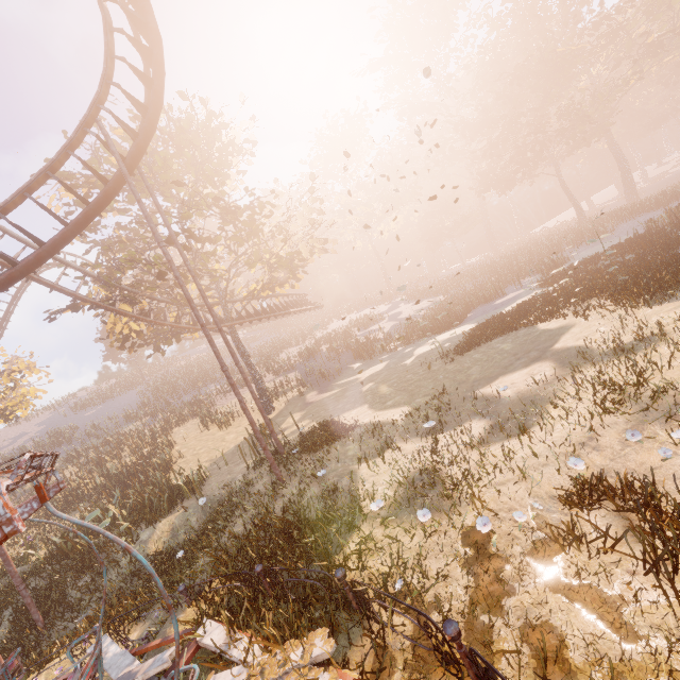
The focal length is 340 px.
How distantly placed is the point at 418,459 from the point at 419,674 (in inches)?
192

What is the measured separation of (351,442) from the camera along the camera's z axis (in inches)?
423

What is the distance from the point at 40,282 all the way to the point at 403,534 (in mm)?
18660

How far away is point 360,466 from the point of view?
9.05 m

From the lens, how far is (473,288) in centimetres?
3612

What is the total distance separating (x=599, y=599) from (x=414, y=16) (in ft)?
216

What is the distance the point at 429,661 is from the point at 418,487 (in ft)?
9.63

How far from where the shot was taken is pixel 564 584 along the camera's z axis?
403cm

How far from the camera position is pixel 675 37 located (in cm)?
3906

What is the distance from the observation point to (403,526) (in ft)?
20.5

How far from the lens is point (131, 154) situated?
34.9 ft

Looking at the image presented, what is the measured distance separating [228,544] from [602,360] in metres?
9.57

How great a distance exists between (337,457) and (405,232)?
76323 millimetres

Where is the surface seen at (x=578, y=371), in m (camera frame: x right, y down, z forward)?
(5.76, 0.76, 8.21)

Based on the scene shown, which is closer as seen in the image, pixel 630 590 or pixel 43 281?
pixel 630 590

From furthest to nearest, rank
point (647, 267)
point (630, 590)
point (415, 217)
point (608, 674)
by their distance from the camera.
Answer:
point (415, 217) → point (647, 267) → point (630, 590) → point (608, 674)

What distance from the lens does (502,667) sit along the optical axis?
11.6 feet

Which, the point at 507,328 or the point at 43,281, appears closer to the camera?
the point at 507,328

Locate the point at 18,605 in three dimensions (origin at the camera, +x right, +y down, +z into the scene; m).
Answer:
(-10.16, 8.38, 10.75)

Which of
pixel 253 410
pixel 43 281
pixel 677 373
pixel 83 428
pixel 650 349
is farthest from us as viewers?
pixel 83 428

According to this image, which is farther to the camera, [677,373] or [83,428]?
[83,428]

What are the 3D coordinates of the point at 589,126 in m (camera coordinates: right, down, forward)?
(32.70, -27.96, 44.62)

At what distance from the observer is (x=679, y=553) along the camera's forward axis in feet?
11.4
